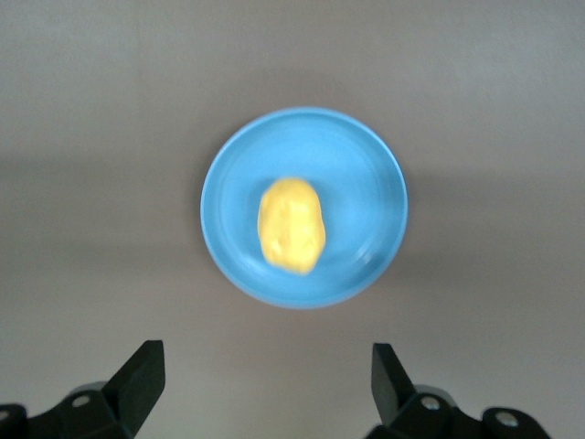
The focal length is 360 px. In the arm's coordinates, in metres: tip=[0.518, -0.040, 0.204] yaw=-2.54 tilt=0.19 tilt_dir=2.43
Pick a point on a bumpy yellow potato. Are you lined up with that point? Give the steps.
Bumpy yellow potato: pixel (291, 228)
Spot straight below the gripper: (271, 236)
Gap right in the picture ≈ 0.017 m
Gap up in the picture ≈ 0.009 m
Picture right, in the arm's axes = (cos(yaw), sin(yaw)) = (cos(-2.54), sin(-2.54)) = (-0.824, -0.566)
Picture up, in the arm's axes = (-sin(yaw), cos(yaw)) = (0.566, -0.824)
Move = gap right × picture right + gap up × picture up = 0.017 × (-0.824, -0.566) + 0.009 × (0.566, -0.824) = (-0.009, -0.017) m
Target = tip + move = (0.518, -0.040) + (-0.009, -0.017) = (0.509, -0.057) m
Length of the move = √((-0.009)² + (-0.017)²) = 0.019 m
Lined up (within 0.02 m)? 0.019 < 0.02, so yes
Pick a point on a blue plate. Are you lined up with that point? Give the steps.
Blue plate: pixel (320, 145)
Spot straight below the gripper: (271, 236)
Gap right in the picture ≈ 0.047 m
Gap up in the picture ≈ 0.074 m
Picture right, in the arm's axes = (cos(yaw), sin(yaw)) = (cos(-2.54), sin(-2.54)) = (-0.824, -0.566)
Picture up, in the arm's axes = (-sin(yaw), cos(yaw)) = (0.566, -0.824)
Move = gap right × picture right + gap up × picture up = 0.047 × (-0.824, -0.566) + 0.074 × (0.566, -0.824) = (0.003, -0.088) m
Target = tip + move = (0.518, -0.040) + (0.003, -0.088) = (0.521, -0.128) m
Length of the move = √(0.003² + (-0.088)²) = 0.088 m
Lined up (within 0.02 m)? 0.088 ≥ 0.02, so no
